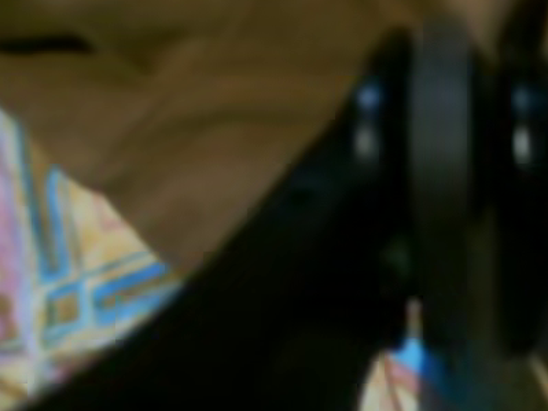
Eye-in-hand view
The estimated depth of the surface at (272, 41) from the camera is 13.5 cm.
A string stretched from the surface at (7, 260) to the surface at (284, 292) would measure 13.5 cm.
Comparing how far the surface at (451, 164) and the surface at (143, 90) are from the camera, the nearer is the surface at (451, 164).
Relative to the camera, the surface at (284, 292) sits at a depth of 7.1 cm.
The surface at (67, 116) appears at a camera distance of 15.8 cm.
